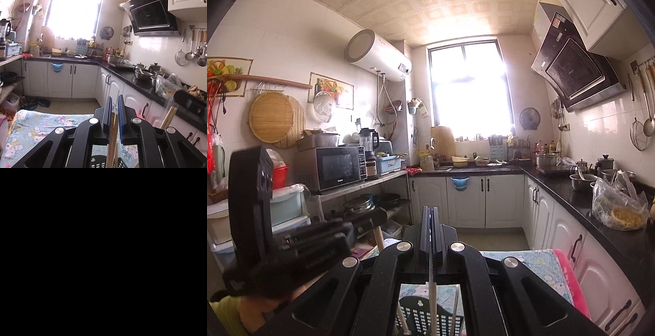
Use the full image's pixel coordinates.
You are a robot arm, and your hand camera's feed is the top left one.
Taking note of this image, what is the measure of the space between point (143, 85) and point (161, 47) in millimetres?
749

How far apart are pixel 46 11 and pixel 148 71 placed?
7.173ft

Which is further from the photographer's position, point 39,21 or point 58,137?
point 39,21

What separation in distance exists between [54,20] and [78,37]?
664 mm

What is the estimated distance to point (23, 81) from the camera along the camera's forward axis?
1390 mm

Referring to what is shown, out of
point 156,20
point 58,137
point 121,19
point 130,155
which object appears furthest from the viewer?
point 121,19

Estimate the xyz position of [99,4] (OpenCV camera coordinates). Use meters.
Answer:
(-0.117, -1.741, 1.981)

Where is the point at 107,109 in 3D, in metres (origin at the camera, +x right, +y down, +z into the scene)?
(0.003, 0.023, 0.097)

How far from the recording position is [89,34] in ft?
7.002

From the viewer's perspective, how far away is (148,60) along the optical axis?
4.802ft

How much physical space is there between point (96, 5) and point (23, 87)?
217.9 cm

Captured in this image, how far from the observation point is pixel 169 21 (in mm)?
913

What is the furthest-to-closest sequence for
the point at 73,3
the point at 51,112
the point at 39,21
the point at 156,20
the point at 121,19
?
the point at 121,19 → the point at 73,3 → the point at 39,21 → the point at 51,112 → the point at 156,20

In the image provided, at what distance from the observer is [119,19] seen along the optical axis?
2117 mm

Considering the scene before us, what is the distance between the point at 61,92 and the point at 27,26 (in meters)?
1.315

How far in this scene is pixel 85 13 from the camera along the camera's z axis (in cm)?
196.4

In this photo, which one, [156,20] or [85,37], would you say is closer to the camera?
[156,20]

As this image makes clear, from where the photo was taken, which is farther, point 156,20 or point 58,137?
point 156,20

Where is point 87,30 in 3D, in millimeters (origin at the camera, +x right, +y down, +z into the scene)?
(-357, -1115, 2109)

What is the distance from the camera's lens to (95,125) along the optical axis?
77 millimetres

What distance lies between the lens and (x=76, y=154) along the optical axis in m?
0.050

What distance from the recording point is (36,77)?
149.3 centimetres

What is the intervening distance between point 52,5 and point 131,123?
8.372ft
